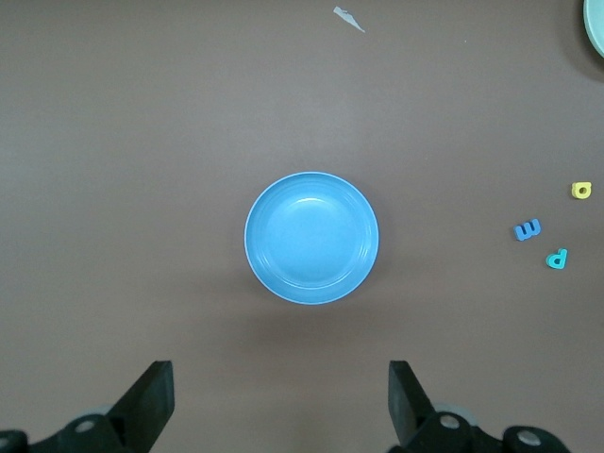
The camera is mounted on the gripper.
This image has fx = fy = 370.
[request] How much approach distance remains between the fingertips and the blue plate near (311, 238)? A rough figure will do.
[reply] Roughly 0.39 m.
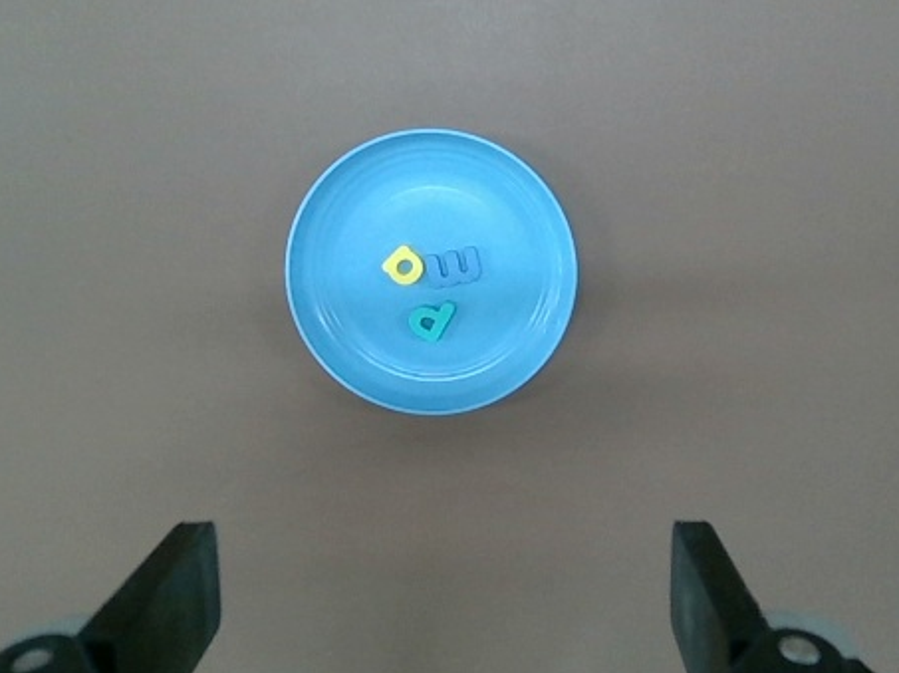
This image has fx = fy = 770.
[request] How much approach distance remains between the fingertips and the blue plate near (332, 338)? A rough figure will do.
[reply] Roughly 0.37 m.
